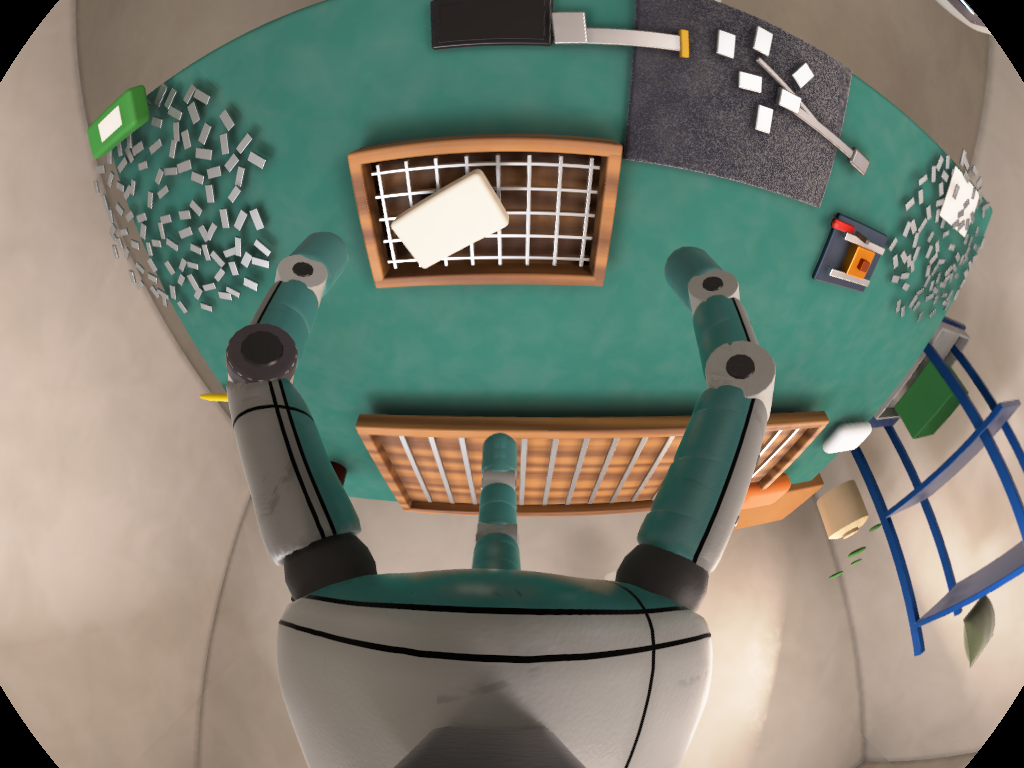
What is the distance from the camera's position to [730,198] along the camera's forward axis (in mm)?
319

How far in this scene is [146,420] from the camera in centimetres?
115.4

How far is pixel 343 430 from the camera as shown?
65.1cm

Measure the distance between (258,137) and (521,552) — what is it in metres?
2.052

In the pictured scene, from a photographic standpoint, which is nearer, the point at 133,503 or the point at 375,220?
the point at 375,220

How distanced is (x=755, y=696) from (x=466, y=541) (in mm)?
1999

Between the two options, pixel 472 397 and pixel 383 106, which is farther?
pixel 472 397

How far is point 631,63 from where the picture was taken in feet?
0.747

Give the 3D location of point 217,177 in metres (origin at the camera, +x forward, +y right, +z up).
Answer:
(0.284, -0.366, 0.256)

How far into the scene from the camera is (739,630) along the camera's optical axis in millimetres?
1422

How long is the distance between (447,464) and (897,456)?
2.506m

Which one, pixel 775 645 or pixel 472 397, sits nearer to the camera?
pixel 472 397

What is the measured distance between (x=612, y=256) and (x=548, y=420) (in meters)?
0.271

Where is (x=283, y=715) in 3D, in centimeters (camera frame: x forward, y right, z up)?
(105.6, -125.2, -181.6)

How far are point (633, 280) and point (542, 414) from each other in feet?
0.916

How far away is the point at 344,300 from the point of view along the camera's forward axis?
434 millimetres

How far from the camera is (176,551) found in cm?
122.5

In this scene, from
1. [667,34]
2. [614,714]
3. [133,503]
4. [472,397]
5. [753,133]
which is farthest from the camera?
[133,503]

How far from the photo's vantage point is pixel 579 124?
11.05 inches

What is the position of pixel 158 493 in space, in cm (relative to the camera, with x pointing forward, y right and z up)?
(118.3, -189.5, -58.7)

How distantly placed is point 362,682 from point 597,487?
73.5cm

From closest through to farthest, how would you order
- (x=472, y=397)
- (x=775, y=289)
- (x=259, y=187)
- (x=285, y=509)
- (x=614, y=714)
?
(x=614, y=714) → (x=285, y=509) → (x=259, y=187) → (x=775, y=289) → (x=472, y=397)

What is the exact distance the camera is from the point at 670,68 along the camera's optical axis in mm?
220
